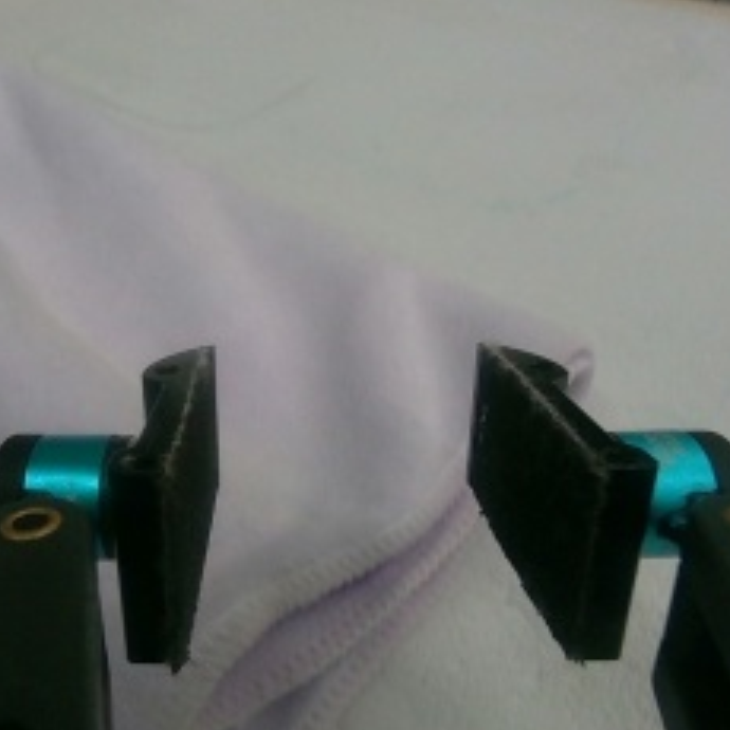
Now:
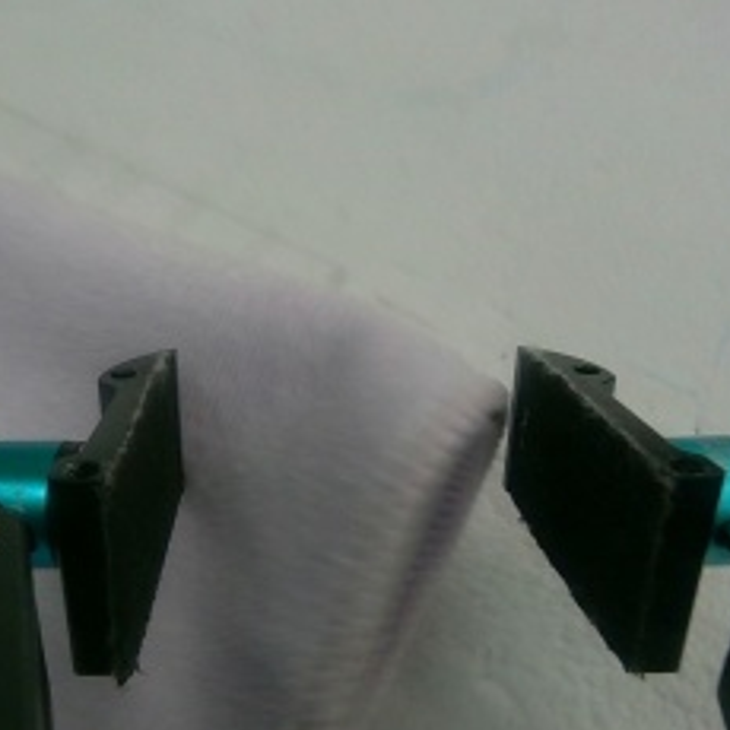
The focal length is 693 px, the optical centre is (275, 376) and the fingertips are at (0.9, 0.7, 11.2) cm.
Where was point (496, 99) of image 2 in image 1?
[565, 208]
